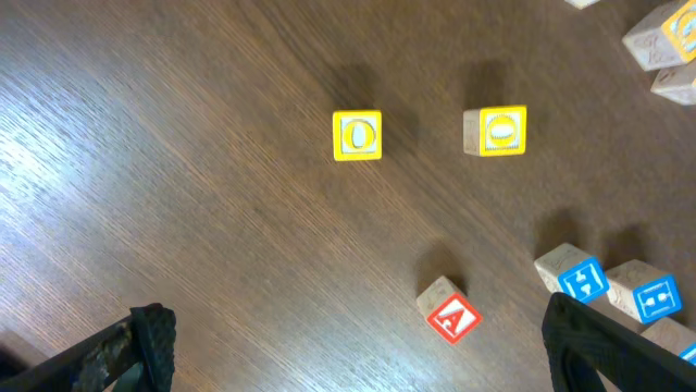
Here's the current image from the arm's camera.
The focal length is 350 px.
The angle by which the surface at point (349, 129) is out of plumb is 86 deg.
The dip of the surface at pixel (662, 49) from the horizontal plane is 90 deg.
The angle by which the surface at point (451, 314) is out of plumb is 88 deg.
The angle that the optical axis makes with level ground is 79 deg.
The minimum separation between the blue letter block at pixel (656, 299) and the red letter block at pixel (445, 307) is 11.0 cm.
